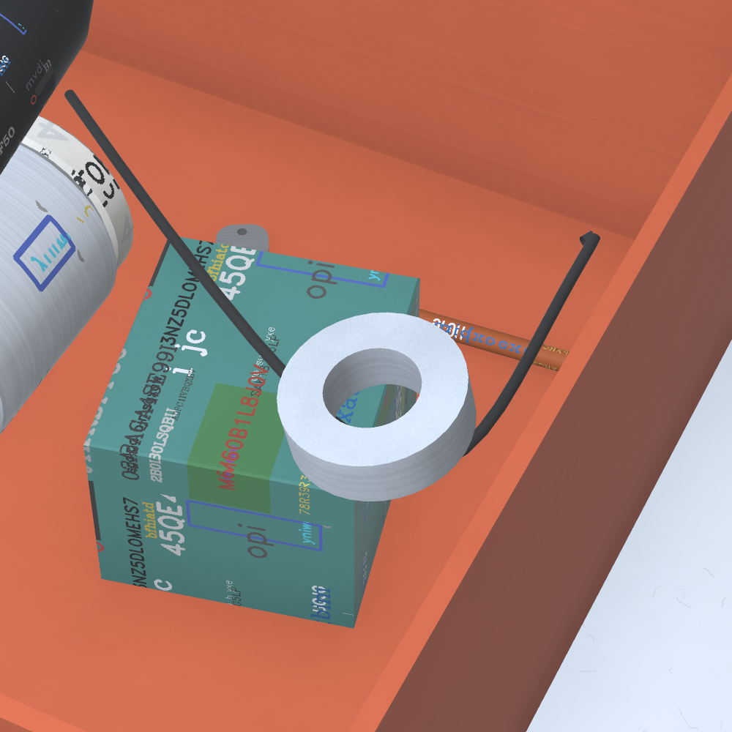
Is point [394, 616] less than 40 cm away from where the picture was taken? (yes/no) no
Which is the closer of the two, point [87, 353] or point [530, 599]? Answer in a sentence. Point [87, 353] and point [530, 599] differ in depth, and the closer of them is point [530, 599].
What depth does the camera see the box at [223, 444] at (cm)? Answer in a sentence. The z-distance from the camera to the box at [223, 444] is 78.6 cm.
